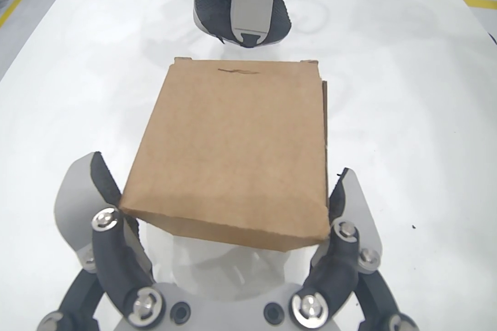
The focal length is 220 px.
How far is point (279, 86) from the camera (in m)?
0.11
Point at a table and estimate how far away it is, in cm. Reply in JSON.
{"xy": [408, 120], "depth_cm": 19.0}
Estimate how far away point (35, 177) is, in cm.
17.9
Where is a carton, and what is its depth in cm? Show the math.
Location: (234, 135)
Edges: (137, 152), (326, 156)
Apparent span = sqrt((326 - 137)^2 + (156 - 152)^2) = 189 px
True span ≈ 8.3 cm
Depth = focal length * true span / apparent span = 220 * 8.3 / 189 = 9.7 cm
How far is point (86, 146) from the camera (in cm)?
19.0
